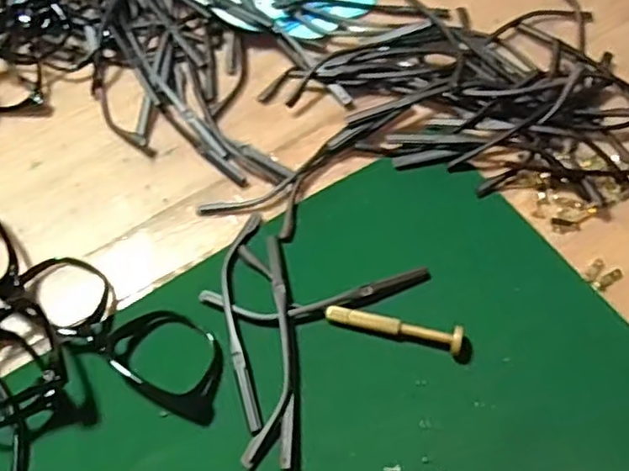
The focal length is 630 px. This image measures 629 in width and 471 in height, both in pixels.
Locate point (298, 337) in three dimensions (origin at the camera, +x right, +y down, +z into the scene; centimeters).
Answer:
(-0.9, 5.7, 35.1)

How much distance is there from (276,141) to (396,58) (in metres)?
0.106

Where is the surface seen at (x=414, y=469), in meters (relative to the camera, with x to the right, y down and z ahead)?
(0.050, 0.117, 0.314)

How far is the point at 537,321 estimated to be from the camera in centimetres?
35.0

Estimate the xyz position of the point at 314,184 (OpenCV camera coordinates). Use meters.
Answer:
(0.000, -0.033, 0.402)

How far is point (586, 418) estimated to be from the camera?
322mm

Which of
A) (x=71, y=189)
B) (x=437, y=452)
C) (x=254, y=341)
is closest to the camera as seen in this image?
(x=437, y=452)

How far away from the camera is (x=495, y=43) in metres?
0.450

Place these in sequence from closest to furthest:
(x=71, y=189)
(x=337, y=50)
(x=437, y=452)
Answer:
(x=437, y=452) → (x=71, y=189) → (x=337, y=50)

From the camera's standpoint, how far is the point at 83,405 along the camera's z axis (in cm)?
33.7

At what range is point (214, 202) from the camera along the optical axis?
1.306ft

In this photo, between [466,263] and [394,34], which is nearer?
[466,263]

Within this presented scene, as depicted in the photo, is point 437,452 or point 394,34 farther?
point 394,34

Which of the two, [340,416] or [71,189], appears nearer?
[340,416]

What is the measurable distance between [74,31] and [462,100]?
0.285 m

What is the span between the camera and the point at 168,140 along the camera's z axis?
0.421 m

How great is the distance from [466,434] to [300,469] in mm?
86

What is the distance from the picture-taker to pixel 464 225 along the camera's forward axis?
0.383 meters

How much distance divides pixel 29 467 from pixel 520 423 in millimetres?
253

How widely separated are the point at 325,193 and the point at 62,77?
0.217 metres

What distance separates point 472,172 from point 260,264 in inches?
5.77

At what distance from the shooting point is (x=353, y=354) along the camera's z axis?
0.345m

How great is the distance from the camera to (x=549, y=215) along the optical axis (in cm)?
38.3
